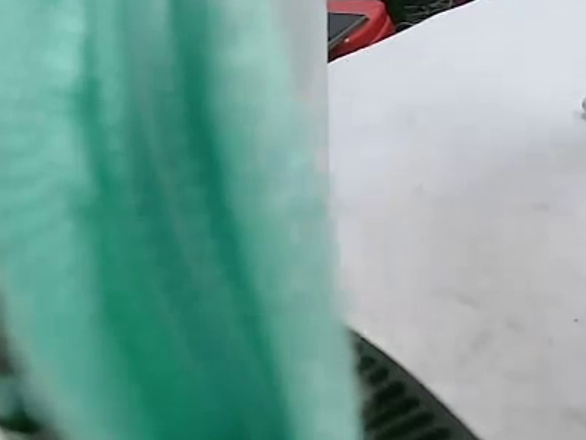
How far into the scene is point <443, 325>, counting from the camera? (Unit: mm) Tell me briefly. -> 296 millimeters or so.
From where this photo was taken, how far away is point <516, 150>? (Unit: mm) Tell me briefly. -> Estimated at 388 millimeters.
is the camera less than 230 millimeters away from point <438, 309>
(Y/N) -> N.
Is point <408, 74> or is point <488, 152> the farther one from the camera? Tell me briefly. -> Point <408, 74>, by depth.
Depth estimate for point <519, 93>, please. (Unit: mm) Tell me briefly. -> It's 439 millimeters away.
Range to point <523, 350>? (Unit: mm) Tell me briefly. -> Point <523, 350> sits about 277 millimeters away.
